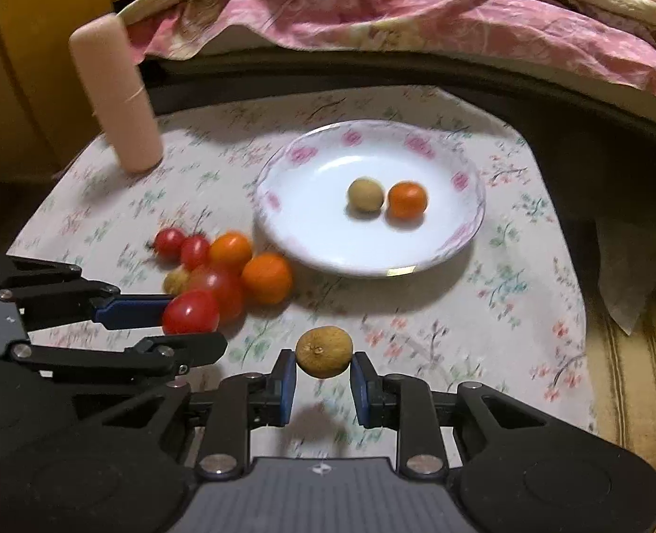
Input: which one is more distant the point at (81, 321) or the plate at (470, 224)
Reply in plain English.
Output: Of the point at (81, 321) and the plate at (470, 224), the one farther from the camera is the plate at (470, 224).
Input: which one is more distant the small brown fruit at (323, 352) or the point at (139, 150)
Reply in plain English.
Output: Of the small brown fruit at (323, 352) and the point at (139, 150), the one farther from the camera is the point at (139, 150).
Input: which one is more distant the point at (367, 332) or the point at (258, 138)
Reply in plain English.
Output: Of the point at (367, 332) and the point at (258, 138), the one farther from the camera is the point at (258, 138).
